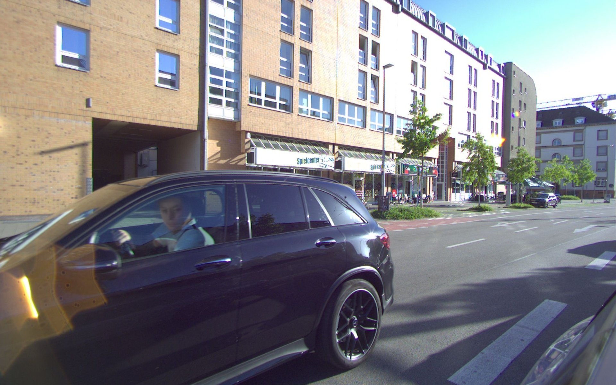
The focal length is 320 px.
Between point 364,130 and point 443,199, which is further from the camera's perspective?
point 443,199

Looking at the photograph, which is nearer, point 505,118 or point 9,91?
point 9,91

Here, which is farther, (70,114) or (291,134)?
(291,134)

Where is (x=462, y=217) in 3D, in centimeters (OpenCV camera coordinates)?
(937, 164, 1883)

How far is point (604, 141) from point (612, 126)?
295cm

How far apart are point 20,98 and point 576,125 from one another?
3547 inches

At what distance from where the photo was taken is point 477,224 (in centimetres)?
1496

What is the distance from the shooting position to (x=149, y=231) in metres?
3.19

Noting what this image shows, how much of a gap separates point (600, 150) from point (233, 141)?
81.0 meters

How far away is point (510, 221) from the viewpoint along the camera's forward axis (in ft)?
53.1

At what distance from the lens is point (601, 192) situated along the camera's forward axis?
6610cm

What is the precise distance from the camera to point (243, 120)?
18.9 metres

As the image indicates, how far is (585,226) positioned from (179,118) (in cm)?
1970

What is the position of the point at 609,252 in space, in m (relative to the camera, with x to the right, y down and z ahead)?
(7.51, 1.51, 7.84)

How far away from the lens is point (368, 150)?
27.2 metres

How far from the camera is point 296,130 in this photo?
21.5m

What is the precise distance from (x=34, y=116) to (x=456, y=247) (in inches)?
635

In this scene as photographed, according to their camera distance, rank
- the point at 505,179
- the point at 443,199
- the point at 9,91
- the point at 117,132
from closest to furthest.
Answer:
1. the point at 9,91
2. the point at 117,132
3. the point at 443,199
4. the point at 505,179

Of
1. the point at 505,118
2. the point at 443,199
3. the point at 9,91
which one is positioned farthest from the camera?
the point at 505,118

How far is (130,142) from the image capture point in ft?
78.3

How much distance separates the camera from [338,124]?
24121 millimetres

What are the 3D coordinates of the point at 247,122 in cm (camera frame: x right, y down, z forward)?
(-335, -383, 1910)

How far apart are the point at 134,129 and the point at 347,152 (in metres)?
14.6
